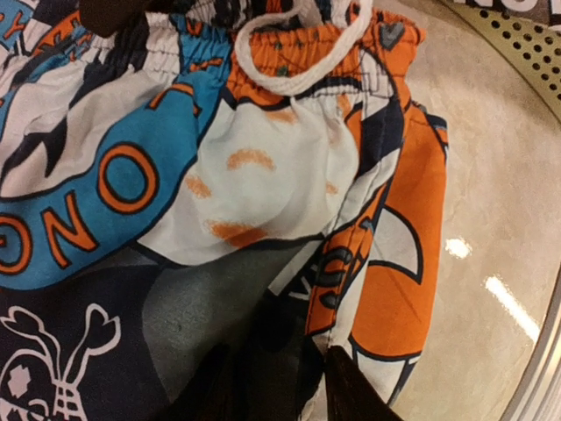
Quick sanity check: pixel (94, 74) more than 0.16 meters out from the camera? No
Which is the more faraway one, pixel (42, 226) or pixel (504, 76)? pixel (504, 76)
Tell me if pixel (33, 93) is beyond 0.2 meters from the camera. No
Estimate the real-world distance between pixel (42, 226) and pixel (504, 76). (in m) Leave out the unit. 0.343
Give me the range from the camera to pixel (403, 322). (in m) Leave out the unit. 0.107
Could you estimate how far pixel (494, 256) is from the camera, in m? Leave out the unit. 0.163
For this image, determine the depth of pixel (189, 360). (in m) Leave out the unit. 0.086
